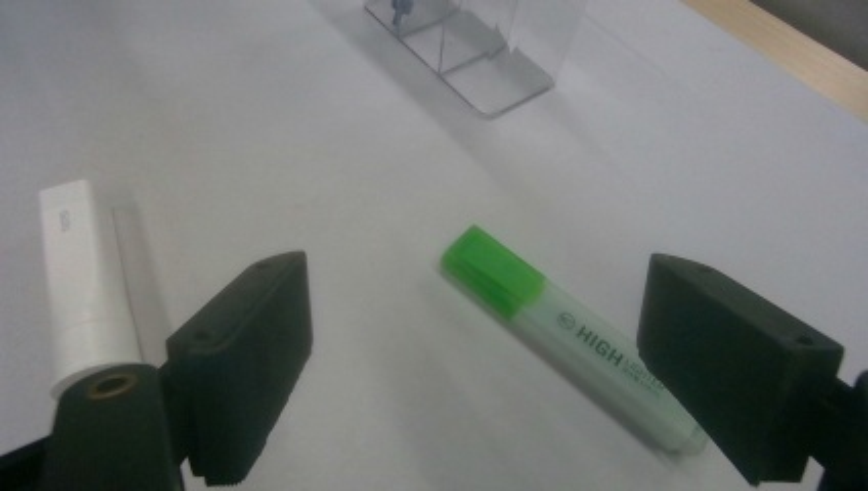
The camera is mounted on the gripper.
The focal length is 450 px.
Edge to edge, the green highlighter spans 2.7 centimeters.
Measured along its longest side, the green highlighter is about 12.2 centimeters.
Of the green highlighter and the white table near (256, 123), the camera is closer to the green highlighter.
